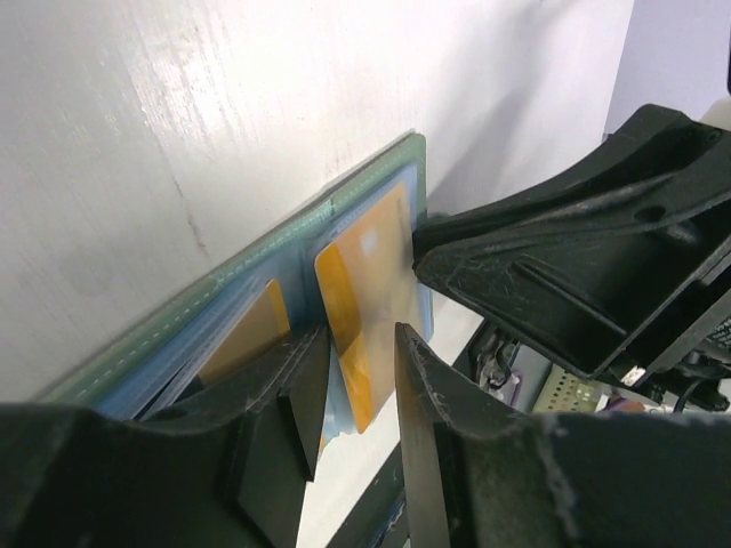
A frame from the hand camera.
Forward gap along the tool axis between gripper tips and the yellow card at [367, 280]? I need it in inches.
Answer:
0.5 in
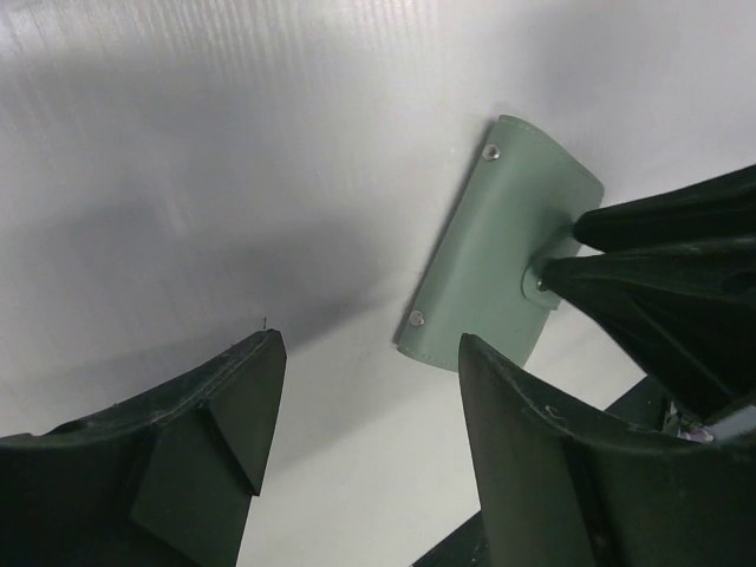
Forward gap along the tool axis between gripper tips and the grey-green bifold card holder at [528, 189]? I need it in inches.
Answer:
2.7 in
